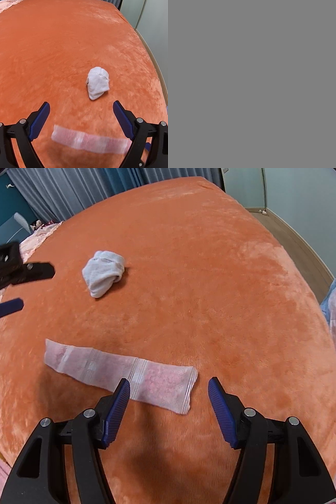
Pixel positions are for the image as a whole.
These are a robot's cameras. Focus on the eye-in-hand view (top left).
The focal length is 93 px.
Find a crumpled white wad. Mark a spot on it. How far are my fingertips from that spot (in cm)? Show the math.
Where the fingertips would meet: pixel (80, 100), depth: about 13.1 cm
Crumpled white wad: pixel (98, 83), depth: about 19.9 cm
Forward = object depth - fingertip depth = 19.9 - 13.1 = 6.8 cm
Right of the fingertips: about 3.8 cm
Down from the fingertips: about -2.0 cm
Total distance = sqrt(forward^2 + right^2 + down^2) = sqrt(6.8^2 + 3.8^2 + (-2.0)^2) = 8.0 cm
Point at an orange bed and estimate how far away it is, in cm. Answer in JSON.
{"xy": [50, 46], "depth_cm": 29.5}
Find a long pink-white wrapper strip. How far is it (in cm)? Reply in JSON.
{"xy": [89, 141], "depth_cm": 15.6}
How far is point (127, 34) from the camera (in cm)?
42.3
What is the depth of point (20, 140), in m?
0.045
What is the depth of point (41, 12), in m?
0.487
